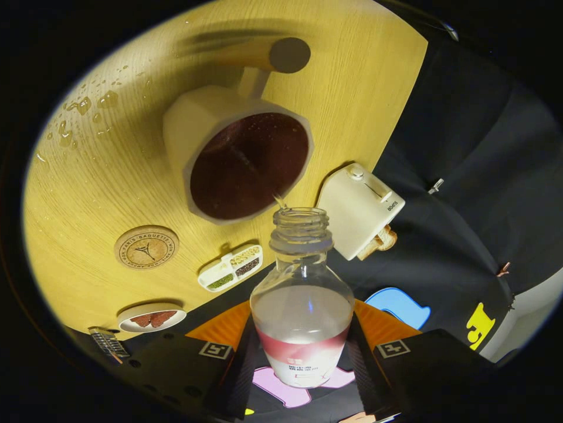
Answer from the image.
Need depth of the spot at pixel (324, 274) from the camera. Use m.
approximately 0.095 meters

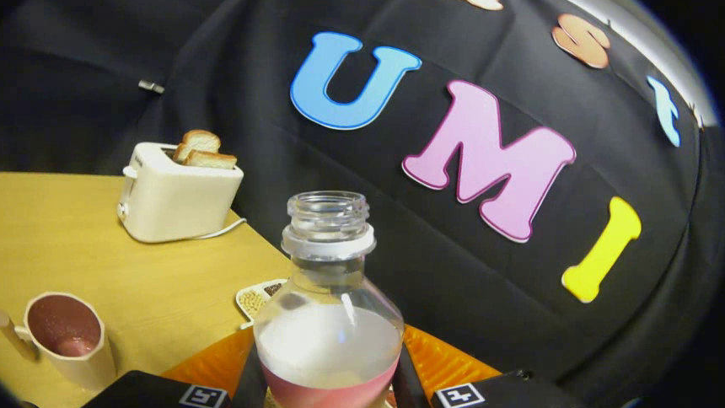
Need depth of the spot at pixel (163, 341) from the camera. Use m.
approximately 0.223 meters

